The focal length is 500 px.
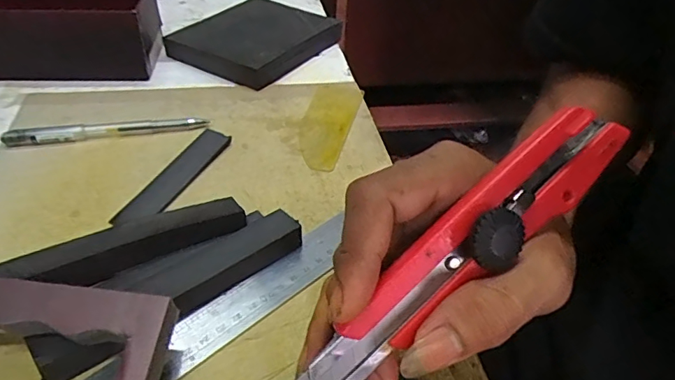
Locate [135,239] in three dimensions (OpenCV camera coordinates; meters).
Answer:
(-0.111, 0.027, 0.274)

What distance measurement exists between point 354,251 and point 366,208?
0.015 m

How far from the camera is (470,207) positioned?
0.578ft

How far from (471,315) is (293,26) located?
1.410 feet

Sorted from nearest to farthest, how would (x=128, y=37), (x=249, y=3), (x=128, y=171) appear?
1. (x=128, y=171)
2. (x=128, y=37)
3. (x=249, y=3)

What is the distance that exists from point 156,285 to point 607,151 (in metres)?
0.219

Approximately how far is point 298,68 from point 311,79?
0.075ft

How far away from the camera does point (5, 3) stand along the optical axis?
0.489m

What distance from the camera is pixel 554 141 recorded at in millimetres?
186

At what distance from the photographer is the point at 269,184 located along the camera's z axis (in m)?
0.348

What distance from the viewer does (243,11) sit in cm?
55.1

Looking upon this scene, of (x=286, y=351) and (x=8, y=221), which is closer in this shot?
(x=286, y=351)

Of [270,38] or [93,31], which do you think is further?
[270,38]

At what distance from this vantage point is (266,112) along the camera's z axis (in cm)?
42.2

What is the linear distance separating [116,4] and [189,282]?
28.8 cm

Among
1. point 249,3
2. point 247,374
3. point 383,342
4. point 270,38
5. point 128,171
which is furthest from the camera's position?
point 249,3

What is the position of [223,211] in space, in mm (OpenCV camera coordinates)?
(-69, 13, 300)

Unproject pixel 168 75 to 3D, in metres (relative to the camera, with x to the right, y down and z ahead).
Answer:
(-0.160, -0.108, 0.473)

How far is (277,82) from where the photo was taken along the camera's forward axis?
0.465 m

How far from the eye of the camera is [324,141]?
1.280ft

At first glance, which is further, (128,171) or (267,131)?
(267,131)

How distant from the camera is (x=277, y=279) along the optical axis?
0.921 feet

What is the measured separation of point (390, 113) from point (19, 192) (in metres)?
0.890
